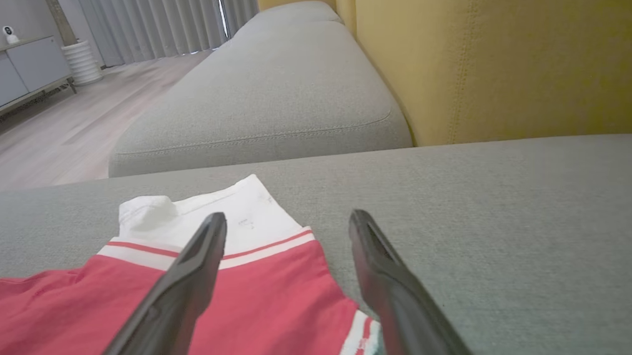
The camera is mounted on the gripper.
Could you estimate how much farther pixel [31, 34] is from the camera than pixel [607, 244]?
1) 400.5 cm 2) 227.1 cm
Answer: 2
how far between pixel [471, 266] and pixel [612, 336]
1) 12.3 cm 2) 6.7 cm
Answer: 2
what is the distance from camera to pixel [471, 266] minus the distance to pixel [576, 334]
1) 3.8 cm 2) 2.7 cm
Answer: 1
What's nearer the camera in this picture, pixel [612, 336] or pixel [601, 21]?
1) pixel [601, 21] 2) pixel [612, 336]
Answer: 2
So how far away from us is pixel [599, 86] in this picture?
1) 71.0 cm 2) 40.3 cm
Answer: 2
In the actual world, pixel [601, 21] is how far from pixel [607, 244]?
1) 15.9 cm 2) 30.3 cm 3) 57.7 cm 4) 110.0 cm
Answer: 2
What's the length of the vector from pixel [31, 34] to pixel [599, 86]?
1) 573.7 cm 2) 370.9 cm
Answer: 2
